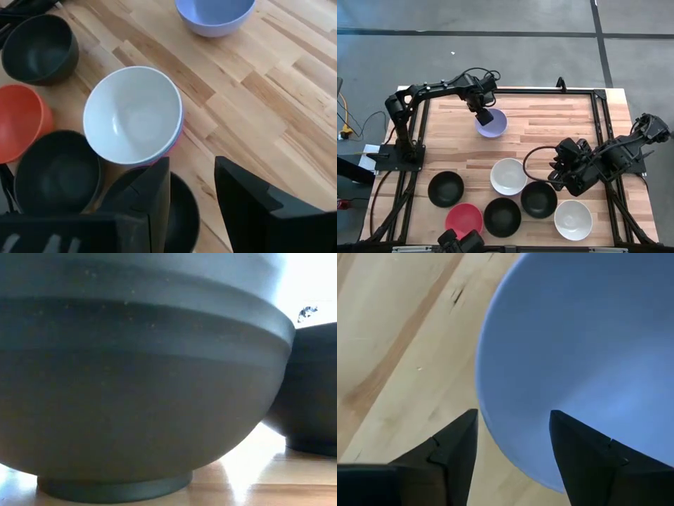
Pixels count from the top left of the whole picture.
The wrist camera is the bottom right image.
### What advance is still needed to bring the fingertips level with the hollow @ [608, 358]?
roughly 5.0 centimetres

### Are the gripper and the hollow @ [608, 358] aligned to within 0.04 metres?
nope

